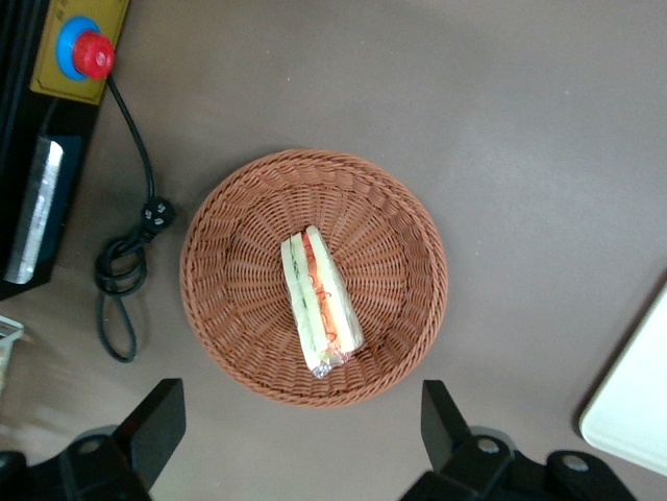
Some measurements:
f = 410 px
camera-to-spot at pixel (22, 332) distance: 533 mm
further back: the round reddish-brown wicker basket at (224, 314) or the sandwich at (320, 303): the round reddish-brown wicker basket
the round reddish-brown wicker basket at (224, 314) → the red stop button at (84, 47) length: 303 mm
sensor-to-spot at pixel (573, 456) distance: 96 mm
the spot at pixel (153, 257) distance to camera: 500 mm
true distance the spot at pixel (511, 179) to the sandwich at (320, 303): 258 mm
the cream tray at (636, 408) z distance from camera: 507 mm
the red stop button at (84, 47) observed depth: 370 mm
